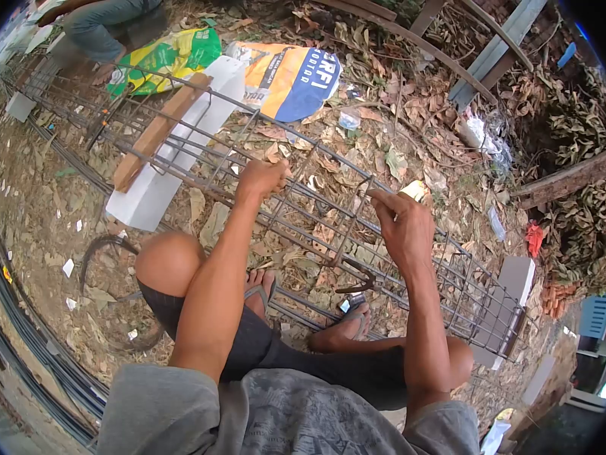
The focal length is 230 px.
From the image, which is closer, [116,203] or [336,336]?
[116,203]

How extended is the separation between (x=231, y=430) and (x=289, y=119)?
32.08 inches

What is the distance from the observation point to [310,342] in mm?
691

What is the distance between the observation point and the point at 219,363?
251 mm

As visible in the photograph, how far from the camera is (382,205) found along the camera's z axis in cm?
35.1

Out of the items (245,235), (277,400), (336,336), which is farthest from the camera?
(336,336)

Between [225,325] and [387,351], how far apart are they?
1.184 ft

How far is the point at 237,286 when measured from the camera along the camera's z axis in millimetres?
318

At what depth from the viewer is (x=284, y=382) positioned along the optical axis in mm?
334

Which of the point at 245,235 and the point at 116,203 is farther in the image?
the point at 116,203

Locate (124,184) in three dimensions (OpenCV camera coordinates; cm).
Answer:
(-41.9, -11.0, 42.4)

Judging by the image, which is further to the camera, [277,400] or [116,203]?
[116,203]

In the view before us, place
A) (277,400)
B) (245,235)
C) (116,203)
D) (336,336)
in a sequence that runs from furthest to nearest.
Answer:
(336,336)
(116,203)
(245,235)
(277,400)

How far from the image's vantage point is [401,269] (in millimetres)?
311

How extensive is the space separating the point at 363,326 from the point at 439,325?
1.507 ft

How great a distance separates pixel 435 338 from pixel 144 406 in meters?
0.391

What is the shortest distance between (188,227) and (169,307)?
44.0 cm

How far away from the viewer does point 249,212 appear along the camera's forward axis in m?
0.360

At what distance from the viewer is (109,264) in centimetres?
57.6

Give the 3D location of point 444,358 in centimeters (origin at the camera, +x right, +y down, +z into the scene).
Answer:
(23.7, 20.9, 28.6)

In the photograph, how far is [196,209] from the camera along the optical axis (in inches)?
27.20

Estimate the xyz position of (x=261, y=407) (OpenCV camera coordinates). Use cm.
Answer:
(-4.9, 22.7, 22.6)

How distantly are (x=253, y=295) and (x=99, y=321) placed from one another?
2.000ft
